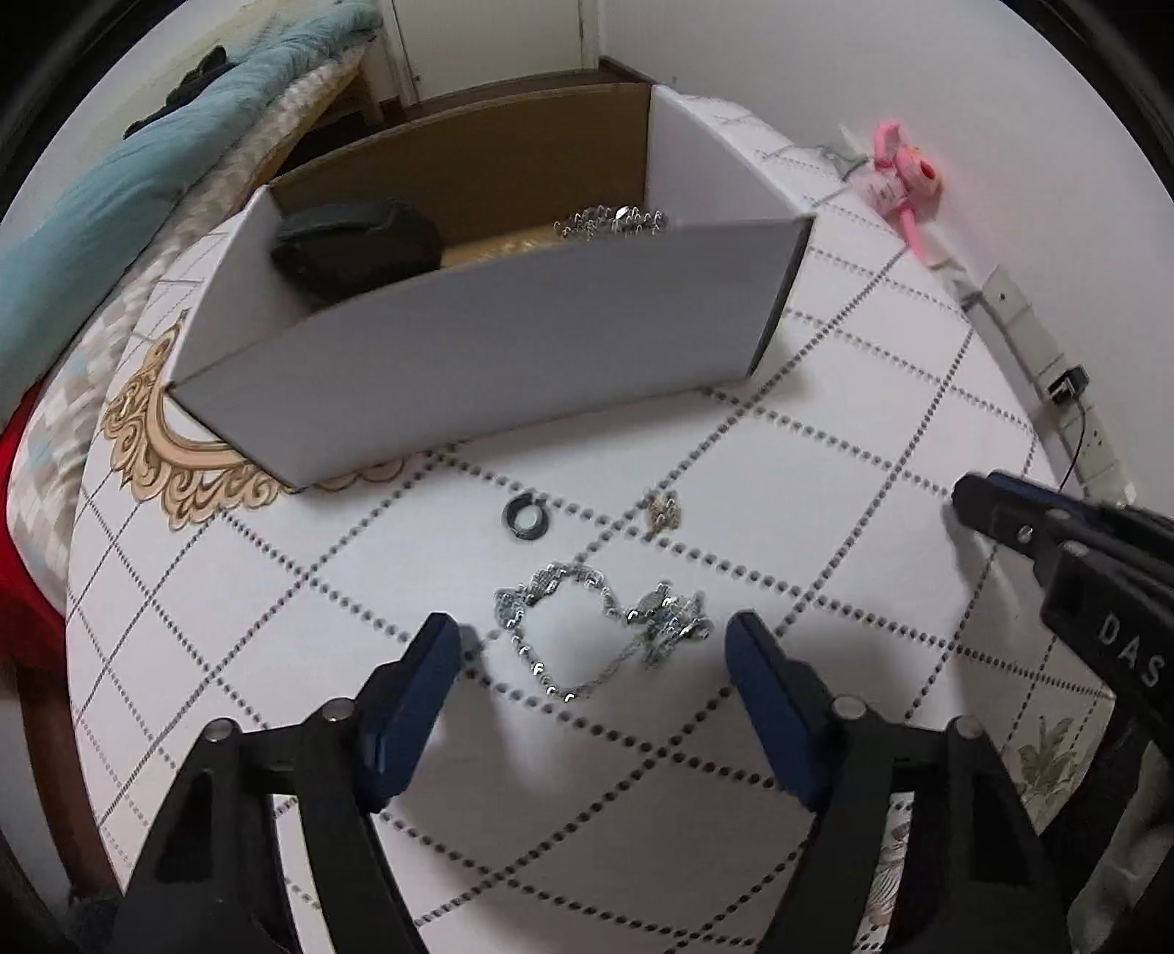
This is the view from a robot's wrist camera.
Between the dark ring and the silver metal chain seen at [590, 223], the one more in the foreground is the dark ring.
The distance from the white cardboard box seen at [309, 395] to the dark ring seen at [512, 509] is 3 inches.
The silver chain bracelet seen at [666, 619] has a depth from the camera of 5 inches.
